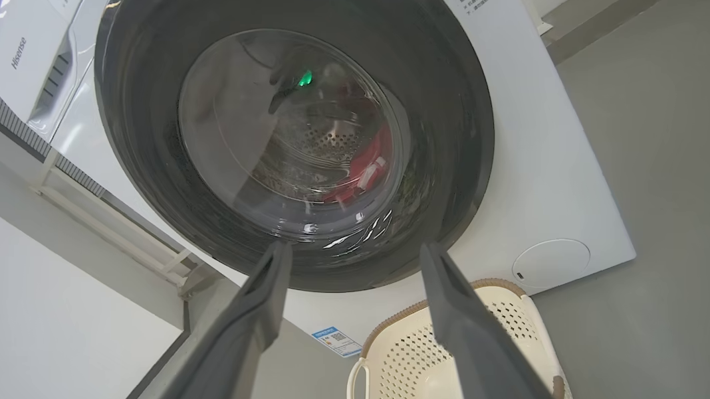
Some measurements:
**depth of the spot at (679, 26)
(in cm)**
71.5 centimetres

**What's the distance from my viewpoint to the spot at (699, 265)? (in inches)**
16.5 inches

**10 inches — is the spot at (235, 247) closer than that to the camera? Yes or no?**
no

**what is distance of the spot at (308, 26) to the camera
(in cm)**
30.1 centimetres

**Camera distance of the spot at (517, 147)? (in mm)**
378 millimetres

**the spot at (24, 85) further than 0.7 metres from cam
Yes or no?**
no

